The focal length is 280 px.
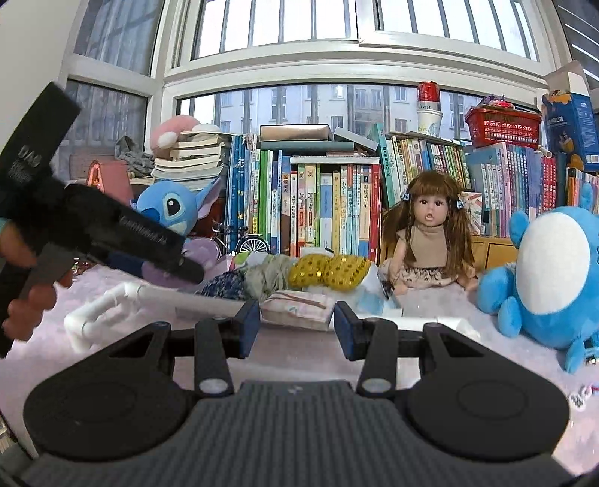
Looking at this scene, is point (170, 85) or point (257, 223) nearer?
point (257, 223)

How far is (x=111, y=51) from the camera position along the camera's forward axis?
1.958 ft

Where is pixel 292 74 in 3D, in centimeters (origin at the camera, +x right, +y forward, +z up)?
(-1.1, 74.8, 49.8)

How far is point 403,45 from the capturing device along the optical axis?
626 mm

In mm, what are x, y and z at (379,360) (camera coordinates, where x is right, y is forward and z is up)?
(22, 67, -32)

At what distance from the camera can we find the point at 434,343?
72mm

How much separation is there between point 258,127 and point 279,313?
88.7 cm

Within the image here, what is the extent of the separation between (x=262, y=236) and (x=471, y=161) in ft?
1.830

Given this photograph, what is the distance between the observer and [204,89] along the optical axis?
819 mm

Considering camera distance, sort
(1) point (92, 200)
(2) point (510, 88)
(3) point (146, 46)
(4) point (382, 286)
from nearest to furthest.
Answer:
(1) point (92, 200), (4) point (382, 286), (2) point (510, 88), (3) point (146, 46)

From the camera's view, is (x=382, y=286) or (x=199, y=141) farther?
(x=199, y=141)

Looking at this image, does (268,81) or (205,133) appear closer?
(205,133)

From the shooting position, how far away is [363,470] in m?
0.032

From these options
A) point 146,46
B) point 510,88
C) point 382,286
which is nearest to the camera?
point 382,286

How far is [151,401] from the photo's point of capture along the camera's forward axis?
46 mm

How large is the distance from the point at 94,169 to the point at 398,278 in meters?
0.679

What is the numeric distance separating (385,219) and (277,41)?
30.18 inches

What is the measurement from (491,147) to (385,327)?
27.12 inches

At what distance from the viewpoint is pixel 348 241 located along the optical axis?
641 mm

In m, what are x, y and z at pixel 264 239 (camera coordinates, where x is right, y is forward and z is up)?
(-0.075, 0.662, -0.002)

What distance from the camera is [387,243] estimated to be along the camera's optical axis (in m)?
0.553

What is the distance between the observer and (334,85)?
0.818 meters

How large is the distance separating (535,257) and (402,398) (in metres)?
0.359
